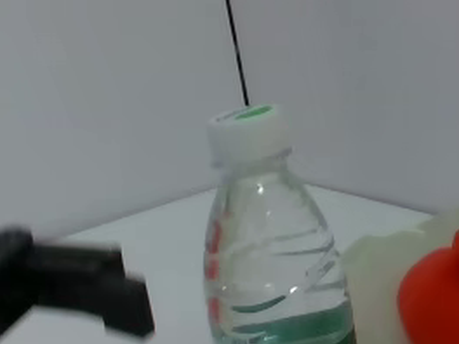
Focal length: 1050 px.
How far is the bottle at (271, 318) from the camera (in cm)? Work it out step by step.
Actual size ≈ 5.8 cm
Edge pixels: (211, 329), (350, 305)
Size in the image = √((350 - 211)² + (329 - 305)²) = 141 px
Depth = focal length · actual size / size in the image = 1050 · 5.8 / 141 = 43.2 cm
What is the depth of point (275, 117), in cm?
42.3
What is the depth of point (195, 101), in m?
1.019
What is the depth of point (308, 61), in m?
0.933
